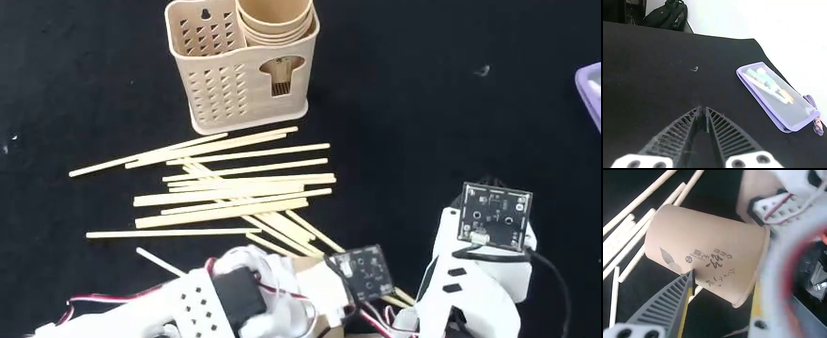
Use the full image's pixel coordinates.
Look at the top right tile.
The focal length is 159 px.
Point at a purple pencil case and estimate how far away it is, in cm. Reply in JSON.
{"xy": [774, 94], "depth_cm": 40.5}
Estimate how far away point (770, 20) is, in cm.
59.1
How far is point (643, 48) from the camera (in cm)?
35.9
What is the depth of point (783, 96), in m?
0.411
